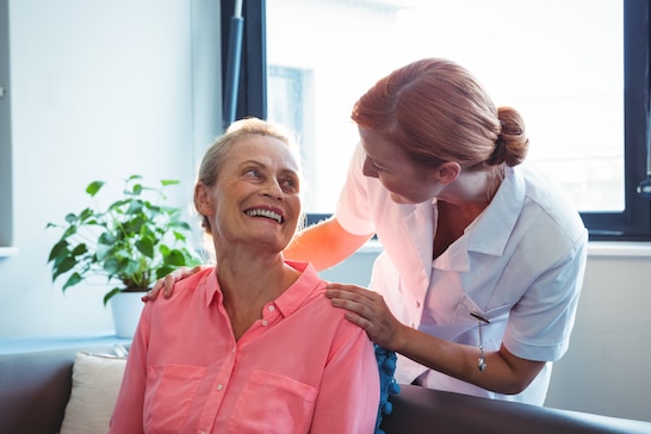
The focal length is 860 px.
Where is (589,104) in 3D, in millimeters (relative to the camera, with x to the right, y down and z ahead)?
(745, -318, 2419)

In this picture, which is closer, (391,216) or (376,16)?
(391,216)

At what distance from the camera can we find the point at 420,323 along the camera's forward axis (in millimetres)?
1748

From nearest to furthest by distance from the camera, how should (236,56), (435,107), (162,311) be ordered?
(435,107), (162,311), (236,56)

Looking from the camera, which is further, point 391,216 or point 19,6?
point 19,6

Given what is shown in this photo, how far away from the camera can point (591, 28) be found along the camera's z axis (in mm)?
2396

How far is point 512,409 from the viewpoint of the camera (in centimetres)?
140

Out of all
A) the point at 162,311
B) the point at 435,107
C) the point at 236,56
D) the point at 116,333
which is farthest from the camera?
the point at 236,56

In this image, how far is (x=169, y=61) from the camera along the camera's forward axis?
3.17 meters

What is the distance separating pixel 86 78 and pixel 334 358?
1759mm

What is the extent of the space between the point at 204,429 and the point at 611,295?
1.18 metres

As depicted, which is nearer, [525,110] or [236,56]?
[525,110]

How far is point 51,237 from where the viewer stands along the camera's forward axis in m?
2.74

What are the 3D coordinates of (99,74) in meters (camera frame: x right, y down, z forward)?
(-0.76, -0.48, 2.90)

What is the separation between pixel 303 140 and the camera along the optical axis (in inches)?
126

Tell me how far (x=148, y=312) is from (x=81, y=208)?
1.24m

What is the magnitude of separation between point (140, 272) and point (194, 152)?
833 mm

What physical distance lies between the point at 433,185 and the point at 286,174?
30cm

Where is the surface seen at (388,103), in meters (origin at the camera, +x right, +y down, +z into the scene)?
(0.11, -0.19, 1.44)

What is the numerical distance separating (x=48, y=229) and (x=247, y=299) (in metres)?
1.33

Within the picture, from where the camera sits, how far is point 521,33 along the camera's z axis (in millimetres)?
2538

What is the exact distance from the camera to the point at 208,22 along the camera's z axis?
130 inches

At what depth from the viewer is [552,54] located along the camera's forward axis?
2.48 metres
